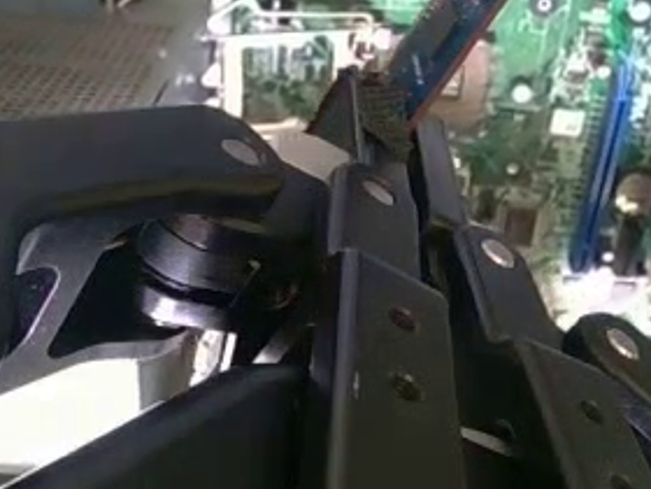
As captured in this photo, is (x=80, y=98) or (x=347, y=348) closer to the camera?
(x=347, y=348)

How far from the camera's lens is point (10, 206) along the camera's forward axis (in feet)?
0.272

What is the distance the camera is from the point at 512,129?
388 millimetres

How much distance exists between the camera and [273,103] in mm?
386

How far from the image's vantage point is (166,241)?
0.105 m

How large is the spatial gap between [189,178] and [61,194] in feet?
0.054

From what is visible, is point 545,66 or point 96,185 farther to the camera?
point 545,66

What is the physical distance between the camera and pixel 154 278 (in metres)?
0.107

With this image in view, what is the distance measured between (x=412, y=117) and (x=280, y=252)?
50 millimetres

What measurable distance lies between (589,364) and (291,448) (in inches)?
1.49

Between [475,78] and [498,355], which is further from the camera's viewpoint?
[475,78]

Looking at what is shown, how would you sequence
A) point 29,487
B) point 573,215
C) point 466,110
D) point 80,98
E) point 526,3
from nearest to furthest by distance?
point 29,487 → point 80,98 → point 526,3 → point 466,110 → point 573,215

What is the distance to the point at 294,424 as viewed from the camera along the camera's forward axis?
85mm

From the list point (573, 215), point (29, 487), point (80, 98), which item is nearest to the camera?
point (29, 487)

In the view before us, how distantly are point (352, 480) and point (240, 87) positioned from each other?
315mm

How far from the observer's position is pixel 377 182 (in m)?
0.127

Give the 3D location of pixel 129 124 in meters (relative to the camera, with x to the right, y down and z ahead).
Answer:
(-0.022, -0.014, 0.103)

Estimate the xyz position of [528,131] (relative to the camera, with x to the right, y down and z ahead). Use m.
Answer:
(0.087, -0.048, 0.388)

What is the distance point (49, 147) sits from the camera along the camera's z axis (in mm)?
93

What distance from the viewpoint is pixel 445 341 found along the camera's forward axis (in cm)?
9.5

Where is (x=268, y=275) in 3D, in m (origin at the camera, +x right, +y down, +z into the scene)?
(-0.007, 0.004, 0.112)

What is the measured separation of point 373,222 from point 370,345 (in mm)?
31

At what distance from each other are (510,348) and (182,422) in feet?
0.126
